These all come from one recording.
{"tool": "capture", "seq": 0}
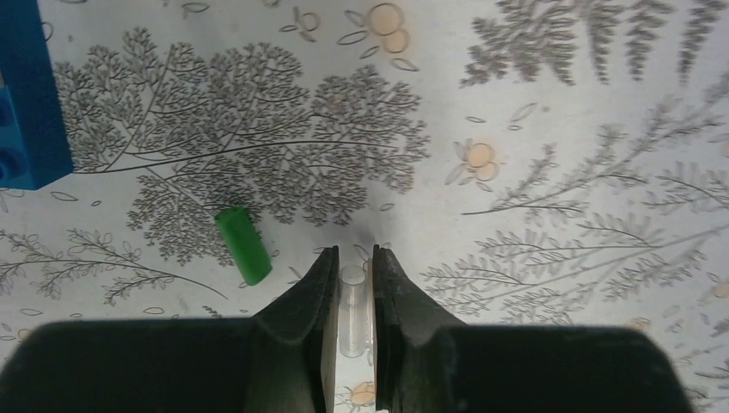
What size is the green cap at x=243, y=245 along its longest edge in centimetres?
3.3 centimeters
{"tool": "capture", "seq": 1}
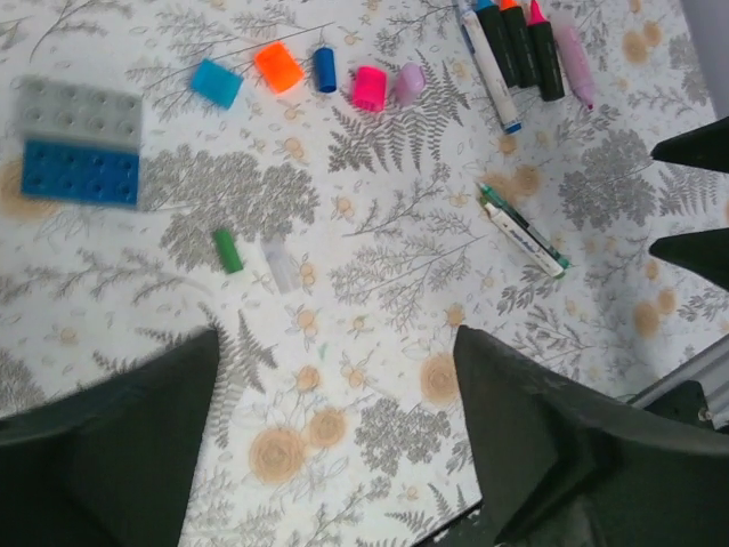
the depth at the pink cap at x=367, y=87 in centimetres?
39.1 centimeters
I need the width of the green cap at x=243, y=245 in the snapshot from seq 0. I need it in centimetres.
1.3 centimeters
